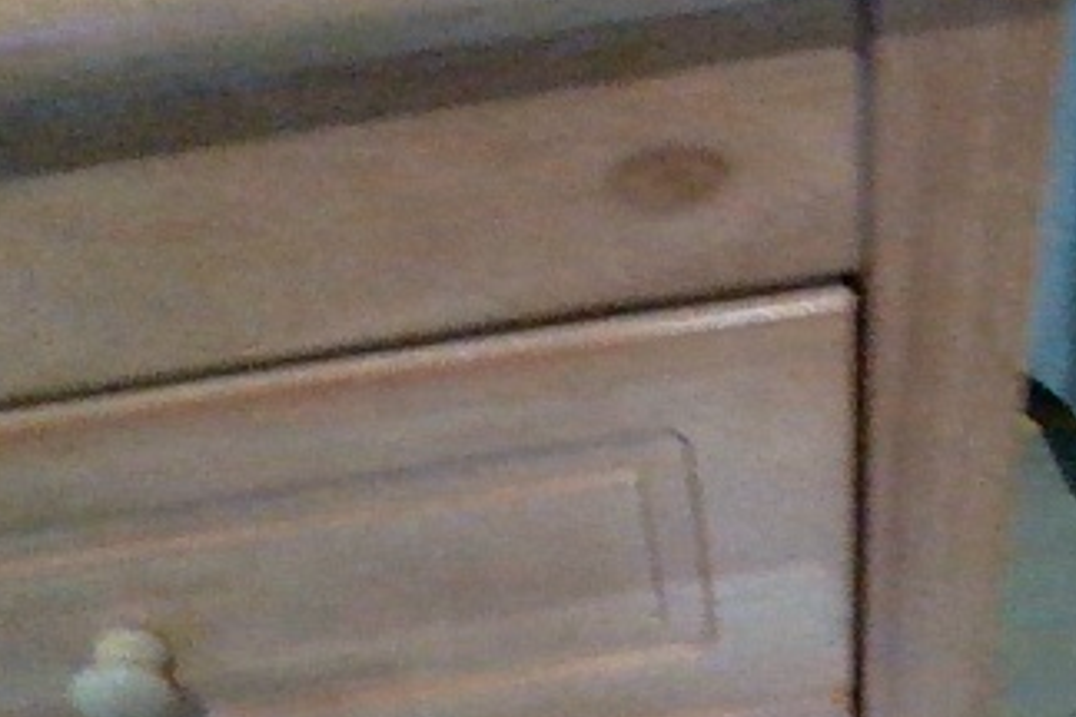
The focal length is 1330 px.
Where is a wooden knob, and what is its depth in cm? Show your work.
Location: (127, 695)
Edge pixels: (71, 680), (174, 680)
Size in the image = 174 - 71 = 103 px
Physical size ≈ 2.6 cm
Depth = focal length · physical size / size in the image = 1330 · 2.6 / 103 = 33.6 cm
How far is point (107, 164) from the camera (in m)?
0.25
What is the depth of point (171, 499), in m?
0.32
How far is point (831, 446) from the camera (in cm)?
33.6
